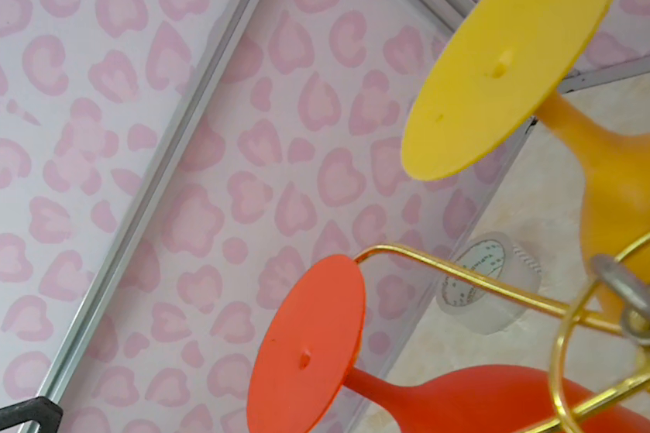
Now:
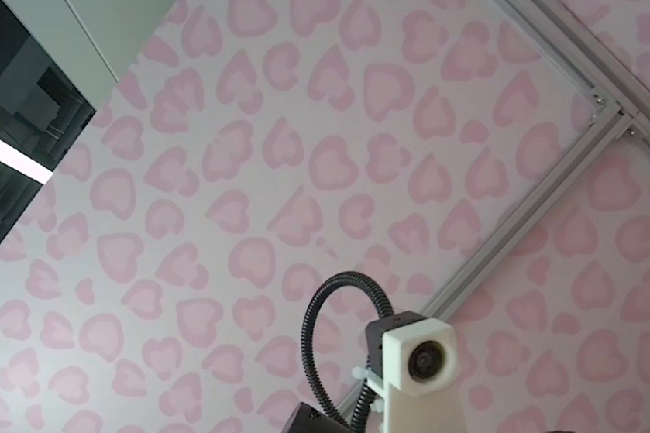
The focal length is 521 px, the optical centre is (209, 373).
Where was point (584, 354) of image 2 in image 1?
[324, 179]
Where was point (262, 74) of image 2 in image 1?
out of view
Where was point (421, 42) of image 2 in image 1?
out of view
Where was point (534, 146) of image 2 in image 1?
out of view
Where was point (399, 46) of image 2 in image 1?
out of view
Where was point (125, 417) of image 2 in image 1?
out of view
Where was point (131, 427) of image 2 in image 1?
out of view
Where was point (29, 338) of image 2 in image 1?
out of view
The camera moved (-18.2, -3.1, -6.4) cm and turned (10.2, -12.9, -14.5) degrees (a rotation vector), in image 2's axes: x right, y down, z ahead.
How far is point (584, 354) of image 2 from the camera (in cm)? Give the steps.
Same point in image 1: (324, 179)
Lens distortion: small, but non-square pixels can throw off triangulation
Depth by eye ≈ 74.5 cm
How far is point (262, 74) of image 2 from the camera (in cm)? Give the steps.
Same point in image 1: out of view, so can't triangulate
Depth by eye ≈ 73.7 cm
